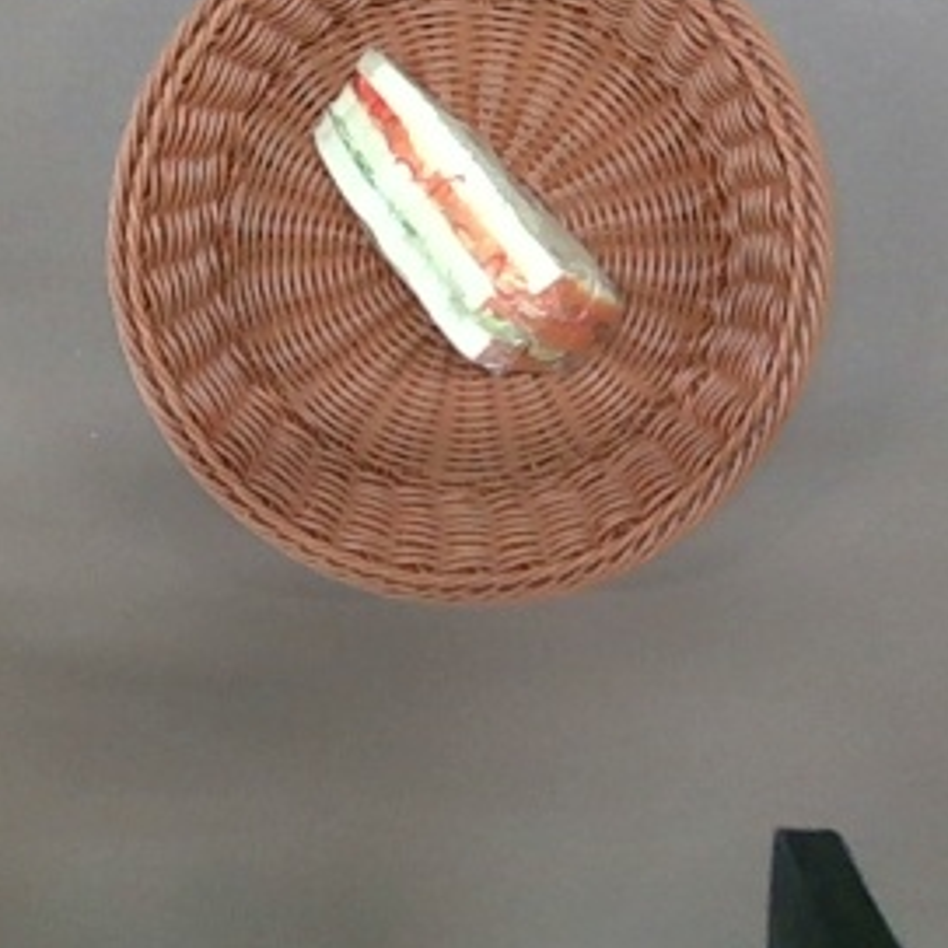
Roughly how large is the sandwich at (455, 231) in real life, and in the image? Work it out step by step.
Real span ≈ 14.2 cm
Endpoints: (335, 100), (567, 352)
Apparent span = √((567 − 335)² + (352 − 100)²) = 343 px
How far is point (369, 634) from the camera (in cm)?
64.1
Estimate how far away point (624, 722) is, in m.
0.648
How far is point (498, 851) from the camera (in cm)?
66.3
